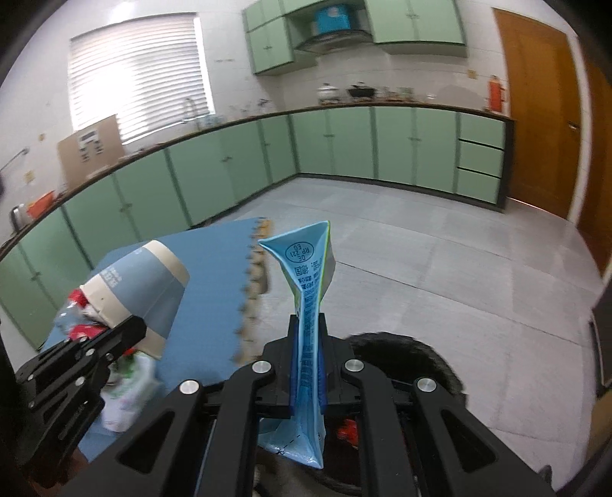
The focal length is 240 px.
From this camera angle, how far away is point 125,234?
1.236 m

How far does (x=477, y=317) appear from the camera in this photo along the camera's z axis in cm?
74.4

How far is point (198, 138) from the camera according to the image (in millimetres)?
1449

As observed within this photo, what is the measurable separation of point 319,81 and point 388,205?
177.3cm

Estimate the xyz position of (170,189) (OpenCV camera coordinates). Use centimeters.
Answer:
(-98.1, -51.4, 142.3)

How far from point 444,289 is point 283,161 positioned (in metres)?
1.931

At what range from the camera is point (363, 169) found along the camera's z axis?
1966mm

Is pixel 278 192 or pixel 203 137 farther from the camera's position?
pixel 278 192

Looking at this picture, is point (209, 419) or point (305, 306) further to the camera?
point (305, 306)

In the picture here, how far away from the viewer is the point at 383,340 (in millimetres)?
448

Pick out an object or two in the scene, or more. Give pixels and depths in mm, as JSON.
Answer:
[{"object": "cup", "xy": [142, 283], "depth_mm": 125}, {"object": "grey tile floor", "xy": [459, 268], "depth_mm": 987}, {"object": "black-lined trash bin", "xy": [417, 359], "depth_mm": 412}]

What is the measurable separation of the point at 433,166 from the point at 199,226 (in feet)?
6.275

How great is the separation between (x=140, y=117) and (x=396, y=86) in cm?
237.3

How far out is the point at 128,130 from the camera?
52.07 inches

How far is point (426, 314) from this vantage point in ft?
2.683

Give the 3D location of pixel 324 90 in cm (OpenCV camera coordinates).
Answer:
(16.8, -168.6, 187.3)

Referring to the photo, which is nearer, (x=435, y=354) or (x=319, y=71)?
(x=435, y=354)

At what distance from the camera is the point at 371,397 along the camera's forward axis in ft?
0.209
